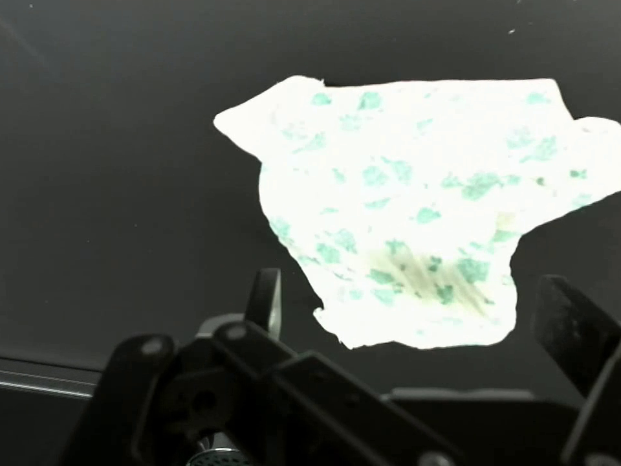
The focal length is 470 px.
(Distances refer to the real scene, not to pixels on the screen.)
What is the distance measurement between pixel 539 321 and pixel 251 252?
19.4 cm

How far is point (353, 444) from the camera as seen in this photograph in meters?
0.074

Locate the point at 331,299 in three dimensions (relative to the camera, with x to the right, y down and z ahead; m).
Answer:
(0.013, 0.042, 0.300)

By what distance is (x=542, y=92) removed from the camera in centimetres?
21.9

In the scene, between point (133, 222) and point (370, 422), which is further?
point (133, 222)

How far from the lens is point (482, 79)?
23.8cm

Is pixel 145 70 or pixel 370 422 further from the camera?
pixel 145 70

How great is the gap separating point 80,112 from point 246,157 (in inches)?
3.86

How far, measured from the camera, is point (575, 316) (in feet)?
0.435

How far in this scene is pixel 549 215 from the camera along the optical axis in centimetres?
24.8

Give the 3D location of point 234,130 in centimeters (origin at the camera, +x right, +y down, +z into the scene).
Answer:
(-4.0, -5.4, 25.2)

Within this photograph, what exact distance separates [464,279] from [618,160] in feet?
0.318

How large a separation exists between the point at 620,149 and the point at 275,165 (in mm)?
175

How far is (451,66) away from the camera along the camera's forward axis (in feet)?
0.775

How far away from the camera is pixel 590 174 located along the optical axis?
0.231 m

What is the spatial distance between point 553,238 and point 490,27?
128 mm

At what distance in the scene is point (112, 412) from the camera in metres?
0.088

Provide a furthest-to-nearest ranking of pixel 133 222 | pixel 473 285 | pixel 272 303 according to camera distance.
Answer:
pixel 133 222 → pixel 473 285 → pixel 272 303

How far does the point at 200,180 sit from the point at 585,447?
25.2 centimetres

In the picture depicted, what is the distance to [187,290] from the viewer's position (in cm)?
33.6

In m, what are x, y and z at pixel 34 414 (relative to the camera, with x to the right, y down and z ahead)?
(-0.217, 0.143, 0.378)

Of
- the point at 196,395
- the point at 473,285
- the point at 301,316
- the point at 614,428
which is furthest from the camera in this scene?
the point at 301,316
